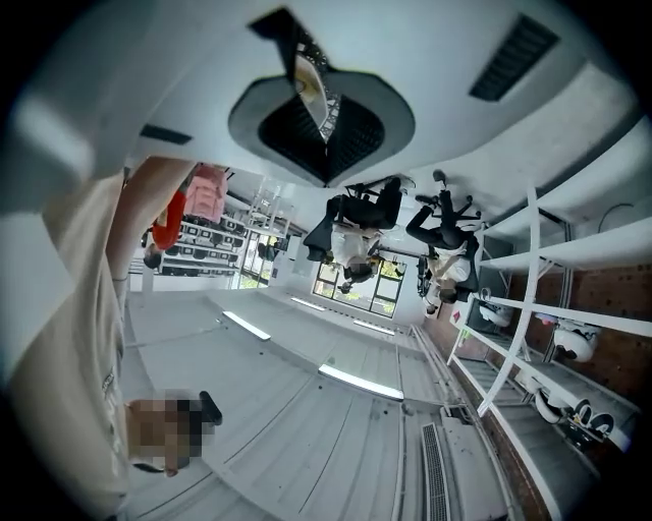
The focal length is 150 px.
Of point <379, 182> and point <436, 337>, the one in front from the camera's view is point <379, 182>.
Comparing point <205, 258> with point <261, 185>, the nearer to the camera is point <261, 185>.
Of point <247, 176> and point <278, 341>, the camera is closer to point <247, 176>.
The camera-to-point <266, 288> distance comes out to four hundred seventy-nine centimetres.
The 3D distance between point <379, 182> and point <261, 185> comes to two hundred seventeen centimetres.
